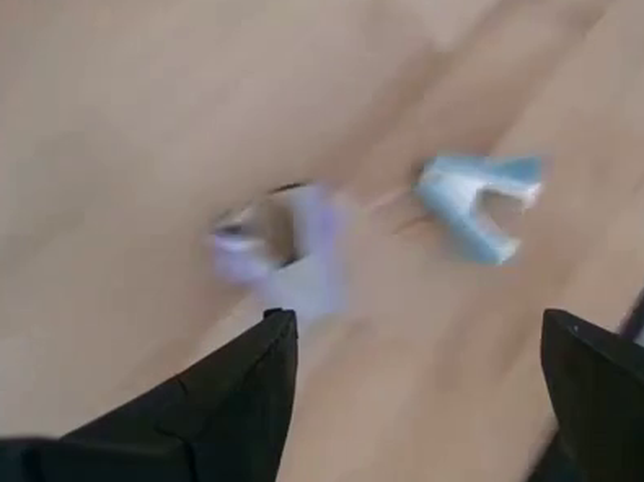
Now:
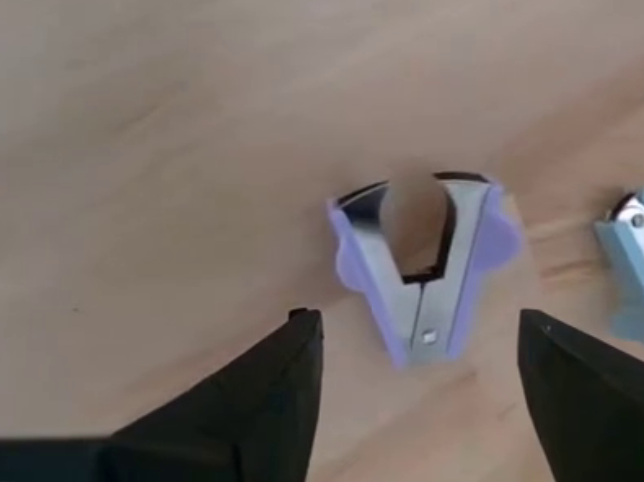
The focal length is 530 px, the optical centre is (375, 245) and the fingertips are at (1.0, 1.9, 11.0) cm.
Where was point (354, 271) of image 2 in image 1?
[243, 267]
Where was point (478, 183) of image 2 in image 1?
[305, 187]
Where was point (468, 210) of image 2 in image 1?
[306, 205]
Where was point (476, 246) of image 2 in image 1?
[327, 228]
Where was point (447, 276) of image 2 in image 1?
[311, 254]
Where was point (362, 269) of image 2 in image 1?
[248, 266]
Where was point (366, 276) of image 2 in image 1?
[253, 269]
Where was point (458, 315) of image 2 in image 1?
[333, 279]
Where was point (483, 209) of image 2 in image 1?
[321, 202]
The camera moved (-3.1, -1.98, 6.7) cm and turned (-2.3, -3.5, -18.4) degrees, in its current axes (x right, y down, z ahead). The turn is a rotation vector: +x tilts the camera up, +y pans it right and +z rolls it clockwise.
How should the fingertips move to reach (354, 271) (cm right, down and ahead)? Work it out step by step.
Match in image 1: (243, 267)
Lens distortion: small
Corrected for the turn = (243, 267) rotated by (2.3, 3.5, 18.4) degrees = (279, 209)
Parallax in x = 279 - 354 = -75 px
Pixels from centre = 279 - 375 = -96 px
Depth = (focal length × move right - pixels from centre × move ahead) / parallax = (530 × (-3.1) - (-96) × 6.7) / (-75) = (-1643 - (-643.2)) / (-75) = -999.8 / (-75) = 13.3 cm
Right of the camera = (x - centre x) × depth / focal length = (354 - 375) × 13.3 / 530 = -0.5 cm
Down from the camera = (y - centre y) × depth / focal length = (271 - 245) × 13.3 / 530 = 0.7 cm
Offset = (right, down, depth) - fingertips = (-0.5, 0.7, 13.3) - (1.0, 1.9, 11.0) = (-1.5, -1.2, 2.3) cm
If I closed now, would that point be between the fingertips? no
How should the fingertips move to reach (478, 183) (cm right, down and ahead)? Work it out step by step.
Match in image 1: (305, 187)
Lens distortion: small
Corrected for the turn = (305, 187) rotated by (2.3, 3.5, 18.4) degrees = (362, 152)
Parallax in x = 362 - 478 = -116 px
Pixels from centre = 362 - 375 = -13 px
Depth = (focal length × move right - pixels from centre × move ahead) / parallax = (530 × (-3.1) - (-13) × 6.7) / (-116) = (-1643 - (-87.1)) / (-116) = -1555.9 / (-116) = 13.4 cm
Right of the camera = (x - centre x) × depth / focal length = (478 - 375) × 13.4 / 530 = 2.6 cm
Down from the camera = (y - centre y) × depth / focal length = (183 - 245) × 13.4 / 530 = -1.6 cm
Offset = (right, down, depth) - fingertips = (2.6, -1.6, 13.4) - (1.0, 1.9, 11.0) = (1.6, -3.5, 2.4) cm
If I closed now, would that point be between the fingertips? no
